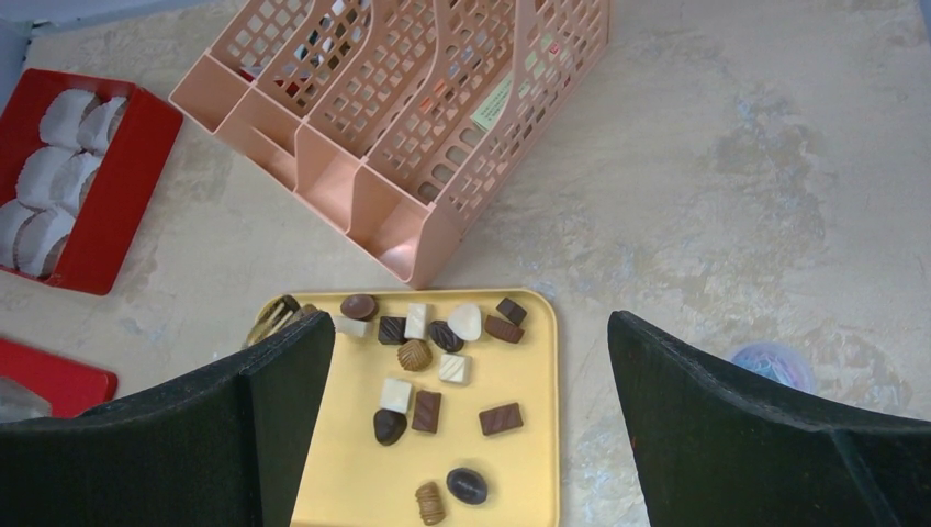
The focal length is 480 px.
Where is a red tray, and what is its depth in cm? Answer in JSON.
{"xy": [86, 271], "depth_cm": 52.9}
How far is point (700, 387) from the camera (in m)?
0.089
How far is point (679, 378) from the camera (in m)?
0.098
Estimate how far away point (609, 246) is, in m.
0.434
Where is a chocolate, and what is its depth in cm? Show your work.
Location: (498, 419)
Opposite edges: (481, 424), (521, 414)
Size in pixels = √((521 - 481)² + (424 - 414)²) = 41 px
Real size ≈ 3.5 cm
Depth = focal length × real size / size in pixels = 480 × 3.5 / 41 = 41.0 cm
